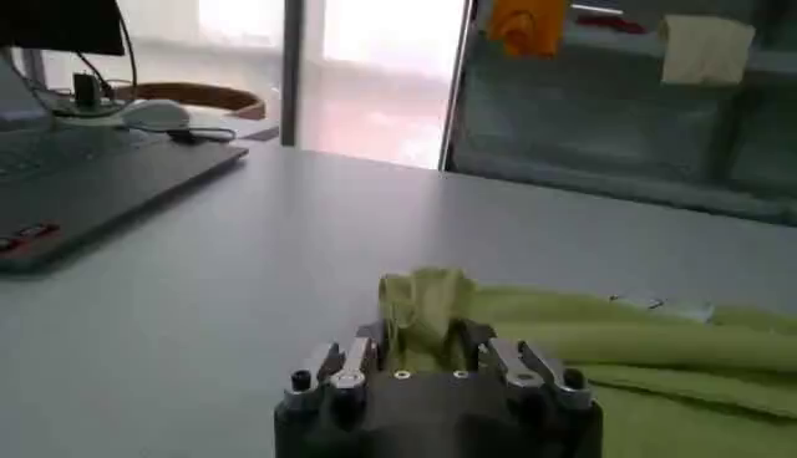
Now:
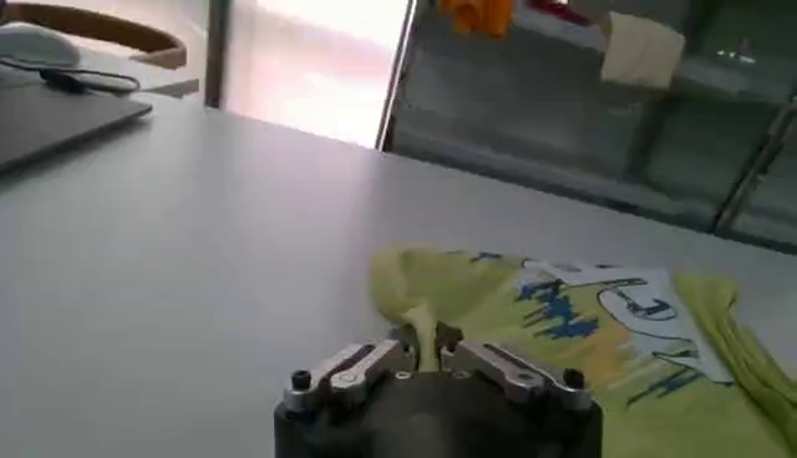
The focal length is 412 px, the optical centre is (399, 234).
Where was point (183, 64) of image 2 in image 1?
[263, 115]
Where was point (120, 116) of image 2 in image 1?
[225, 158]
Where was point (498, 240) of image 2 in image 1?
[557, 240]
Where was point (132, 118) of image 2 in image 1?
[234, 159]
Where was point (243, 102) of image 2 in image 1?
[315, 141]
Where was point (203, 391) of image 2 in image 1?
[311, 346]
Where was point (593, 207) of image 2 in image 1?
[660, 208]
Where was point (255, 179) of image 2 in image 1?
[334, 200]
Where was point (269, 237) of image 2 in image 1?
[350, 242]
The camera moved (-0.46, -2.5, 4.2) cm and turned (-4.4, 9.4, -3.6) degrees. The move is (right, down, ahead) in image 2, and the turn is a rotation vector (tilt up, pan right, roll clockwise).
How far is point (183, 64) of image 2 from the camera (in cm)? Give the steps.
Match in image 1: (263, 115)
Lens distortion: small
Without the rotation = (263, 115) rotated by (4.4, -9.4, 3.6) degrees = (188, 58)
Disparity in y = 58 - 64 = -6 px, too small to triangulate
Depth by eye: about 138.5 cm
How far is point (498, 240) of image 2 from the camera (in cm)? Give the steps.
Match in image 1: (557, 240)
Lens distortion: small
Without the rotation = (557, 240) rotated by (4.4, -9.4, 3.6) degrees = (484, 216)
Disparity in y = 216 - 240 = -24 px
Pixels from centre = 216 - 234 = -18 px
Depth = (focal length * move down - pixels from centre * move ahead) / disparity = (412 * (-2.5) - (-18) * 4.2) / (-24) = (-1030 - (-75.6)) / (-24) = -954.4 / (-24) = 39.8 cm
